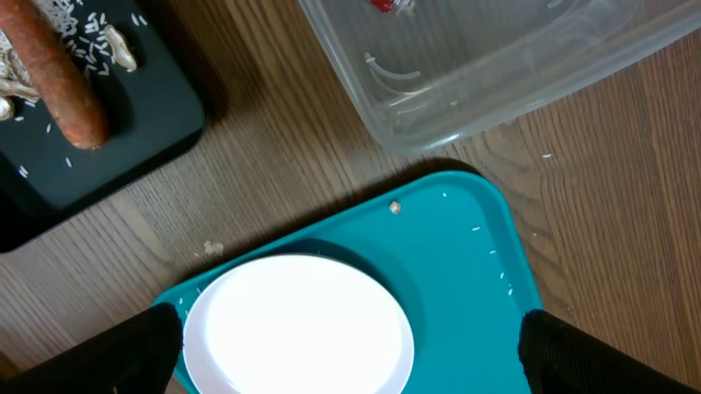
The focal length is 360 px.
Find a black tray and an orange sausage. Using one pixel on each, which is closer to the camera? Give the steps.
Black tray: pixel (149, 100), depth ≈ 23.9 cm
Orange sausage: pixel (64, 91), depth ≈ 21.4 cm
Compare the depths: 21.4 < 23.9
Closer to the camera: orange sausage
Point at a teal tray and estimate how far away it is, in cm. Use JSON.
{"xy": [439, 251], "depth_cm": 28.3}
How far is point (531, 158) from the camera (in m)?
0.27
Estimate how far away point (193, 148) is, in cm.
24.2
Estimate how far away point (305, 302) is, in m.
0.29
